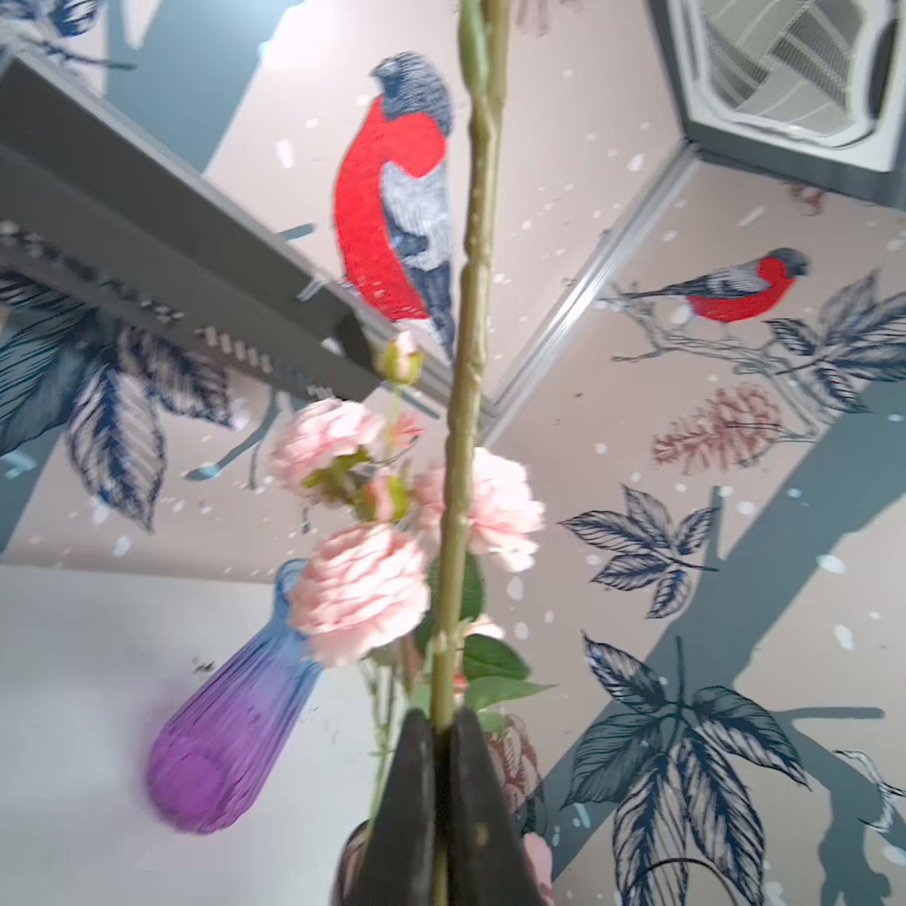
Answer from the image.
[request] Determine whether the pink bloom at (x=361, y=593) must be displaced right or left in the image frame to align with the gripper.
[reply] Right
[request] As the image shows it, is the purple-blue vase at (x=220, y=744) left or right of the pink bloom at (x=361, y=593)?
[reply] Left
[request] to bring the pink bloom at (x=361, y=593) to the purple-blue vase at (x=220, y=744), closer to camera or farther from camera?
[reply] Farther
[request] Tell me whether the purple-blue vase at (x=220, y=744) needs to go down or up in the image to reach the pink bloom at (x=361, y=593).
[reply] Up
